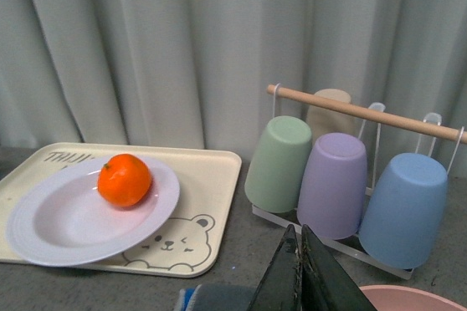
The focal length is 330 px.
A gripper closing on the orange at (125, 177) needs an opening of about 0.07 m.
